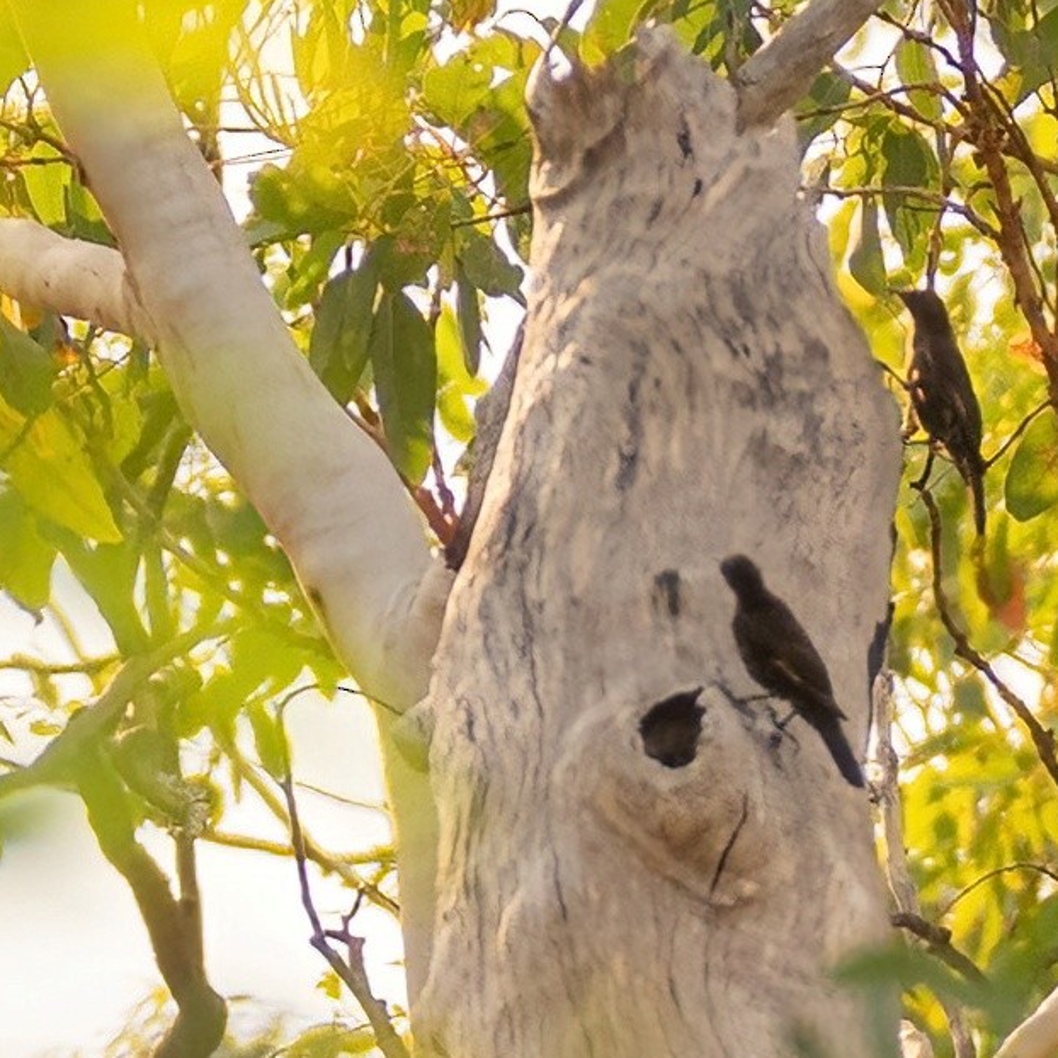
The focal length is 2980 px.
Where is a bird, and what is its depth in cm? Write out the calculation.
Position in the image: (944, 395)
Endpoints: (917, 291), (982, 534)
Size in pixels = sqrt((982 - 917)**2 + (534 - 291)**2) = 252 px
True size ~ 19.2 cm
Distance = focal length * true size / size in pixels = 2980 * 19.2 / 252 = 227.0 cm
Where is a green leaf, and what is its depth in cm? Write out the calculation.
Position in the image: (405, 383)
Endpoints: (397, 291), (414, 483)
Size in pixels = sqrt((414 - 397)**2 + (483 - 291)**2) = 193 px
True size ~ 15.6 cm
Distance = focal length * true size / size in pixels = 2980 * 15.6 / 193 = 240.9 cm
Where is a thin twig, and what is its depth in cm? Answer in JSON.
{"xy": [1023, 716], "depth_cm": 249.4}
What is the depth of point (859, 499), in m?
1.865
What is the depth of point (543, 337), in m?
1.927
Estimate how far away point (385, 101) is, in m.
2.451
